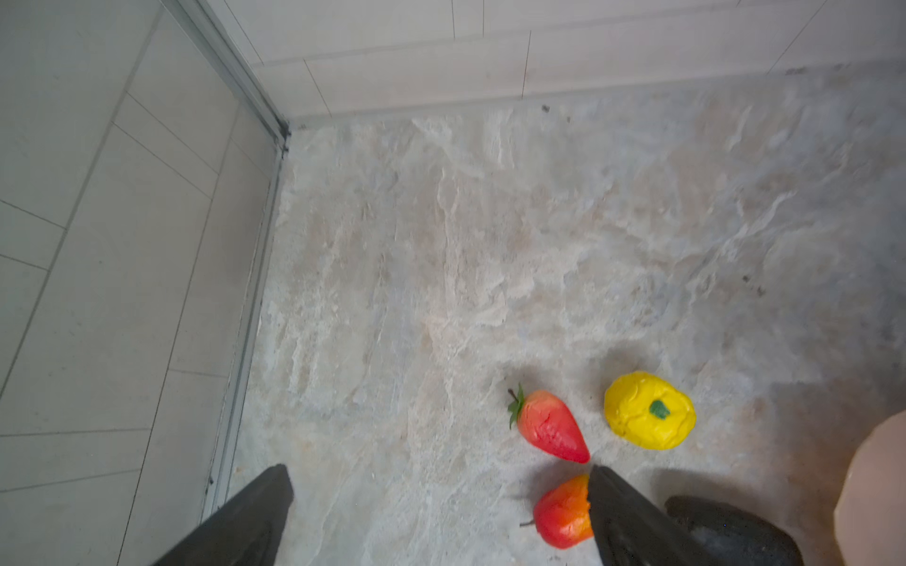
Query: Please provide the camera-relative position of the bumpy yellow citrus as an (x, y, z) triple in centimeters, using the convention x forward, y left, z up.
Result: 27.4, -17.8, -9.7
